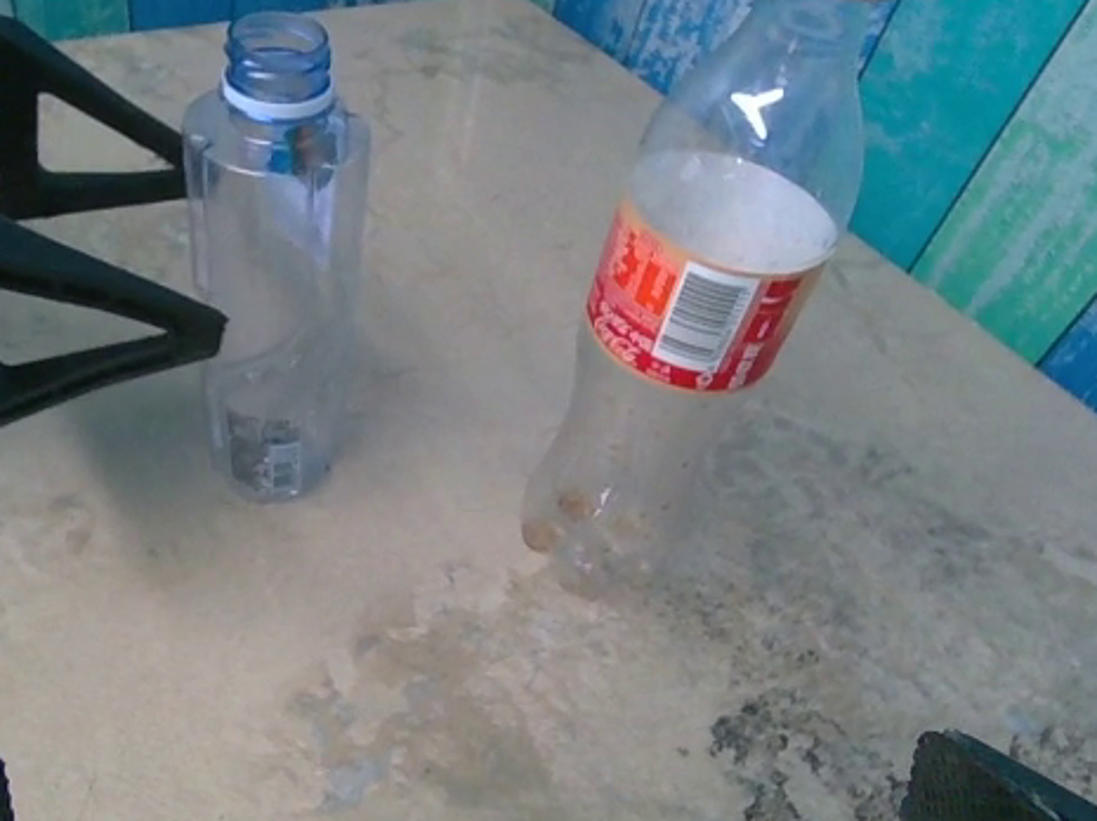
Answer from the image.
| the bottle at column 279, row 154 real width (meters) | 0.053 |
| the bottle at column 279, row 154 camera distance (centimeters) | 26.5 |
